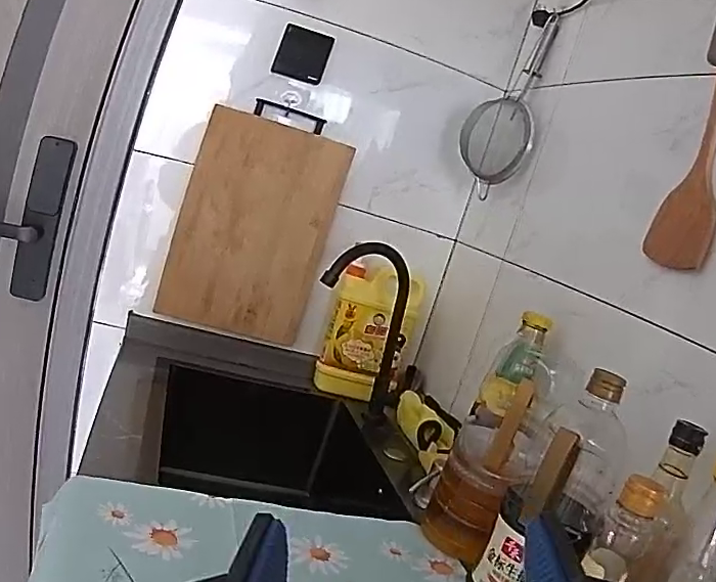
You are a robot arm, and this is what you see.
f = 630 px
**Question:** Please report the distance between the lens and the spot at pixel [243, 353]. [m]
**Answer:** 1.088m

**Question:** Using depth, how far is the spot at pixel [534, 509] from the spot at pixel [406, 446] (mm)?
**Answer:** 412mm

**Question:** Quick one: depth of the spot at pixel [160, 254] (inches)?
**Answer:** 41.4in

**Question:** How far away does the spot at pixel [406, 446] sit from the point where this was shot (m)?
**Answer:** 0.932m

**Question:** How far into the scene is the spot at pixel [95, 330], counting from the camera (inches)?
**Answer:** 41.6in

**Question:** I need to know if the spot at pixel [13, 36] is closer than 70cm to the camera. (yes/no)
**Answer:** no

